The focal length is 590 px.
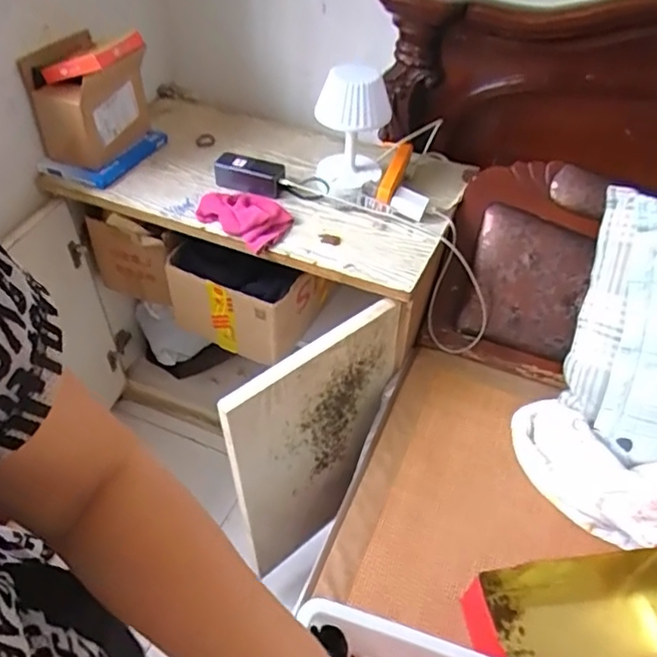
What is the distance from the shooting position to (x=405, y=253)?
103.6cm

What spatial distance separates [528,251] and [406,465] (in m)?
0.452

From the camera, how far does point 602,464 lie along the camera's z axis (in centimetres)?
91.4

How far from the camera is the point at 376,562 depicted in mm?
879

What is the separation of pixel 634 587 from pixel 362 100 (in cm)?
87.8

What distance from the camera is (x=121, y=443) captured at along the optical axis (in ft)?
1.199

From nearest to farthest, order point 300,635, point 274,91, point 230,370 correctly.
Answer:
point 300,635
point 274,91
point 230,370

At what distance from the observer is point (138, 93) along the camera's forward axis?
3.968 ft

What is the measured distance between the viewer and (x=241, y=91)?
141.3 cm

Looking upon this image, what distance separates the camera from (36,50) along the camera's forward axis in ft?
3.513

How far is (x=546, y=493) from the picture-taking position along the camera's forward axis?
3.245 ft

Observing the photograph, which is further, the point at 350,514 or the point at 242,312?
the point at 242,312

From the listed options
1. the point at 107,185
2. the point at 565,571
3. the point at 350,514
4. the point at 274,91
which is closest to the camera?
the point at 565,571

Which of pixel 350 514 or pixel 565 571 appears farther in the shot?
pixel 350 514

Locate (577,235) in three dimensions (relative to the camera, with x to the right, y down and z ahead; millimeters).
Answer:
(457, -171, 1091)

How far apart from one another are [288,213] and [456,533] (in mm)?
613

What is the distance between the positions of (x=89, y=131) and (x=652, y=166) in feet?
3.456

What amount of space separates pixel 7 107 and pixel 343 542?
96.1 cm

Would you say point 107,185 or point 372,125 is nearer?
point 372,125

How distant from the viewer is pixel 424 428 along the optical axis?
1.046 metres

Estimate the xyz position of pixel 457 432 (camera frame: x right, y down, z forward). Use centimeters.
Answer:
(22.8, 18.3, 104.9)

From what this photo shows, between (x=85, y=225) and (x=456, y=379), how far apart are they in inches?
31.08

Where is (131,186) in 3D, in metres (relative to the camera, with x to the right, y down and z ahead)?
(-0.377, -0.271, 1.138)
